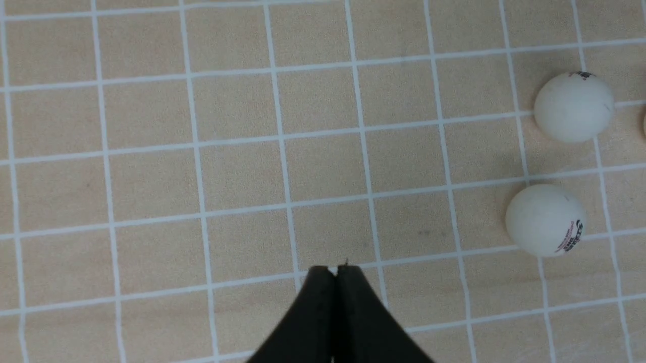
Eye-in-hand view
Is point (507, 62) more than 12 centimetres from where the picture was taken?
yes
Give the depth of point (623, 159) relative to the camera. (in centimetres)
28.1 centimetres from the camera.
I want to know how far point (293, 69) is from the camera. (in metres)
The depth is 0.264 metres.
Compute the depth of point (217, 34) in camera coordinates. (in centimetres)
Maybe 26.1 centimetres.
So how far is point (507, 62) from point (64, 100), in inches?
Somewhere around 10.1 inches.
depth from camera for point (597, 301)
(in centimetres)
I'd say 27.2 centimetres.
